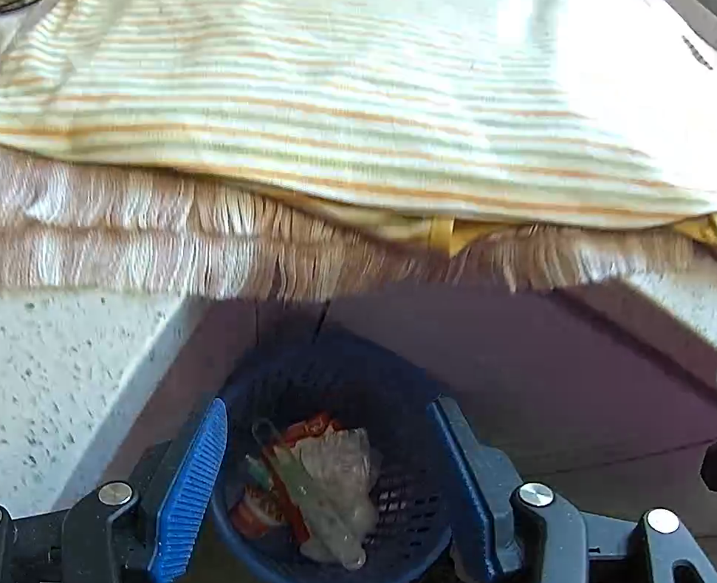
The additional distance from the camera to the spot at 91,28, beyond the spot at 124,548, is 12.8 centimetres.
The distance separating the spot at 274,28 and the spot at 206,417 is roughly 19.7 centimetres.
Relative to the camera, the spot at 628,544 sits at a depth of 6.5 centimetres.
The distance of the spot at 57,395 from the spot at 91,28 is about 20.0 centimetres.
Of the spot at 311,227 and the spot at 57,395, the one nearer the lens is the spot at 57,395.
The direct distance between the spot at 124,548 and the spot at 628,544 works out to 9.2 centimetres.
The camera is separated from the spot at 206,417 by 10.5 centimetres.
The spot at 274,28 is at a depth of 20.7 centimetres.
